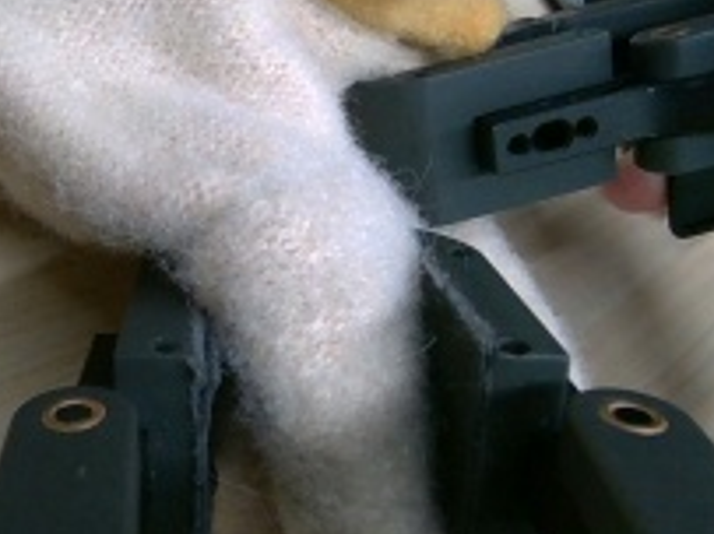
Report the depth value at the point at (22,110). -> 7.7 cm.
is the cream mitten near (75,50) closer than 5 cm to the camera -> Nope.
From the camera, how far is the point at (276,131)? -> 8.7 cm.
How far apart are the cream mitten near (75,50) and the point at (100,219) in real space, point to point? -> 1.9 cm.
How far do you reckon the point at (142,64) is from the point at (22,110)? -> 1.4 cm.
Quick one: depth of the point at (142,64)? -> 8.2 cm.
